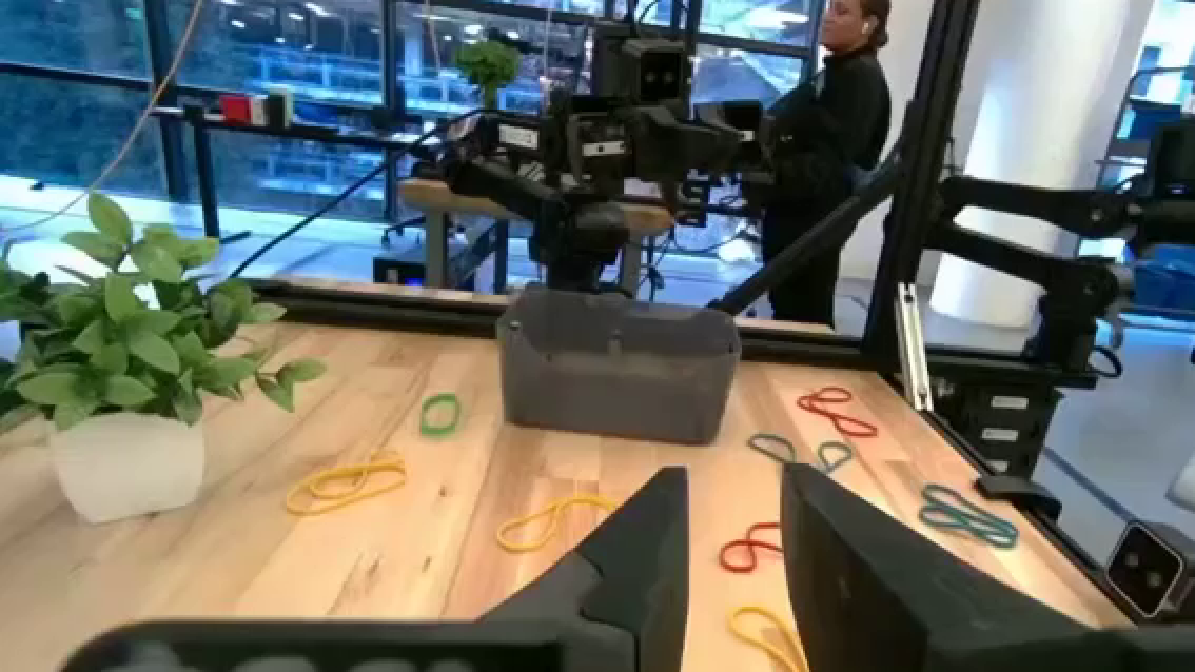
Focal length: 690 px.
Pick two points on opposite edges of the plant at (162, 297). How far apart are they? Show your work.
Real size ≈ 10.1 cm
Endpoints: (162, 226), (162, 416)
Apparent size = 416 − 226 = 190 px
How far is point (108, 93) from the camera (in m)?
4.071
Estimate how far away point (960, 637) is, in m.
0.057
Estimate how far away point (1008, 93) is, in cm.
338.7
